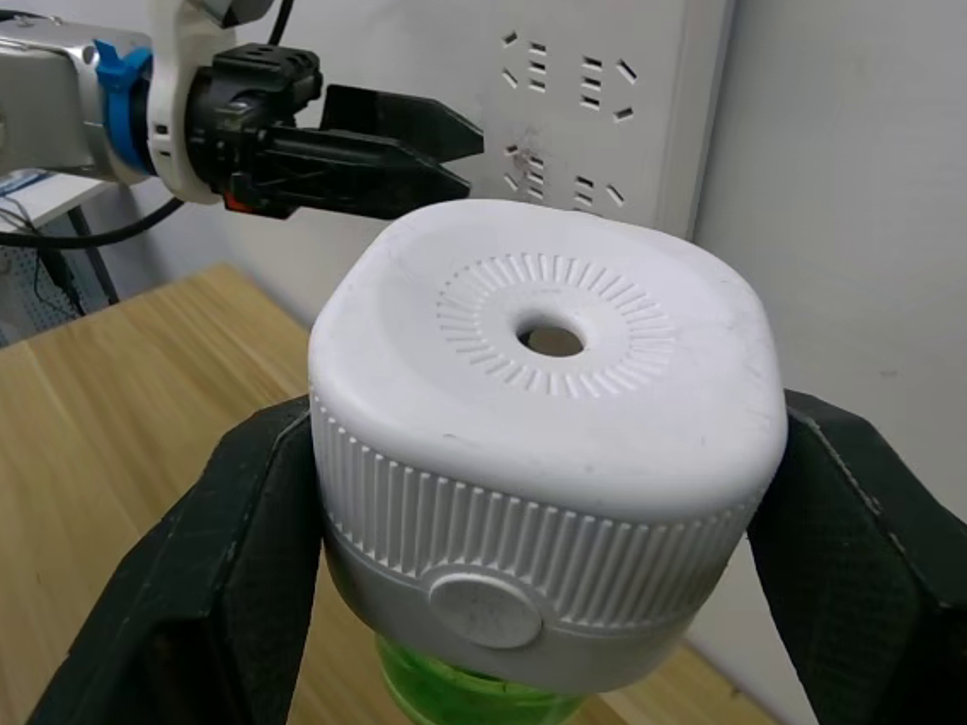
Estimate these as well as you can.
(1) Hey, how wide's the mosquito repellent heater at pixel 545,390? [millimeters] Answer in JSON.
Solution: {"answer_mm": 54}
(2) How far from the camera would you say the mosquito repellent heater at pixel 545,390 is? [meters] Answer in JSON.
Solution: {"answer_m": 0.073}
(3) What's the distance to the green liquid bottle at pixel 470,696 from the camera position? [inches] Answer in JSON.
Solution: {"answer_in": 3.6}
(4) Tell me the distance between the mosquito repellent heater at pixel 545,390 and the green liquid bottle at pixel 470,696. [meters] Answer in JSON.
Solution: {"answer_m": 0.048}
